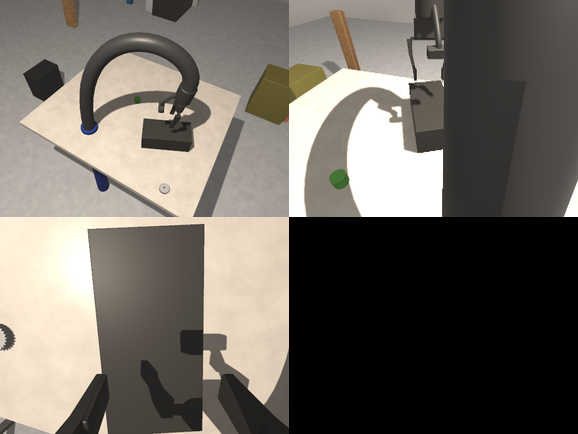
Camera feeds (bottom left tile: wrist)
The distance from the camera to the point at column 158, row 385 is 172 mm.
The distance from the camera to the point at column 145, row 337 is 164 mm.
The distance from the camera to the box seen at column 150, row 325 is 162 mm.
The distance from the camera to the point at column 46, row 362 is 263 mm.
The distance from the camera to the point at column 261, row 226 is 233 mm.
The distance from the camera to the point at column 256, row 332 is 260 mm.
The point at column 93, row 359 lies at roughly 263 mm from the camera.
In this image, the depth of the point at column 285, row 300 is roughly 252 mm.
